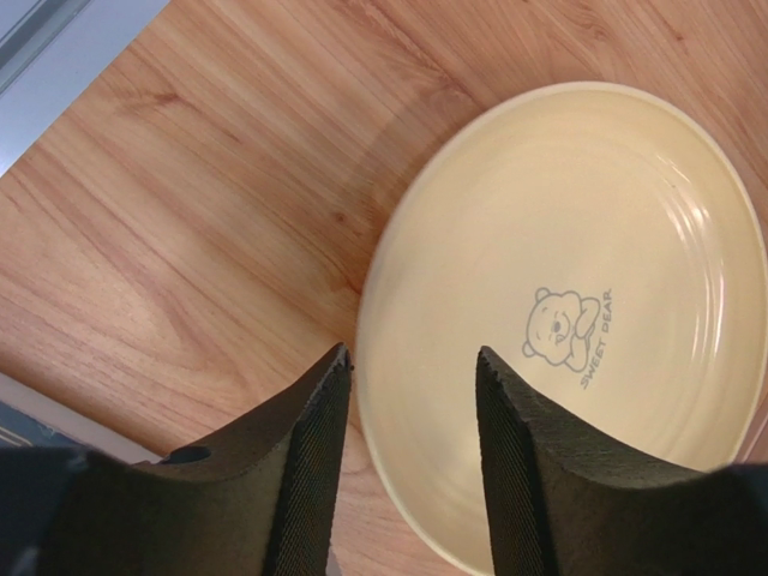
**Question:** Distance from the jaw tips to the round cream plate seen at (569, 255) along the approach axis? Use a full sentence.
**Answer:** Along the tool axis, the round cream plate sits beyond the tool tip by 7.4 cm.

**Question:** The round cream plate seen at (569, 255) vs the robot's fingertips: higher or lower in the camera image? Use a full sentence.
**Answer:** The round cream plate seen at (569, 255) is higher in the camera image.

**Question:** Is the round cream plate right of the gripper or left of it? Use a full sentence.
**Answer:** Relative to the end effector, the round cream plate falls on the right.

